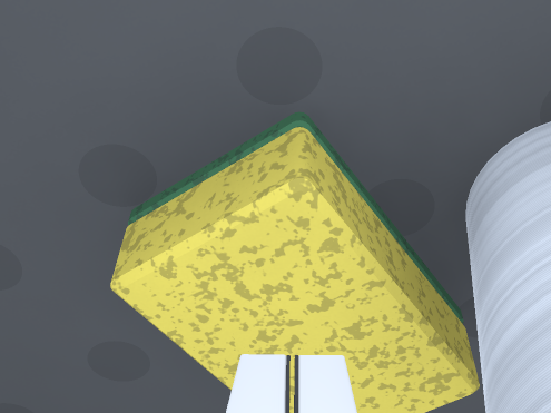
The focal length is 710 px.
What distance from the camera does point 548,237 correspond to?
0.14m

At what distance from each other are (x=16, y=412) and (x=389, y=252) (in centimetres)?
15.3

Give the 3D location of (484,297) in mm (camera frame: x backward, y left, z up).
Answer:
(-157, -47, -20)

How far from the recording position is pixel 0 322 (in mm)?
225

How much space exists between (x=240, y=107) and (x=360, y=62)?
31mm

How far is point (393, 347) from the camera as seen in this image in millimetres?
184

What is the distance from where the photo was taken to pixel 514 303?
0.14m

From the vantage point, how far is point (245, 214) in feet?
0.52

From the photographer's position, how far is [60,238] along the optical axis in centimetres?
20.3

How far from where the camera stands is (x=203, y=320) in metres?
0.18

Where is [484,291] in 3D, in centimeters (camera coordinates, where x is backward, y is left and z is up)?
(-15.8, -4.7, -1.9)

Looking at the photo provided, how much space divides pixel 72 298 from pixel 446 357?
112mm

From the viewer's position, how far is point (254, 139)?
0.586 feet
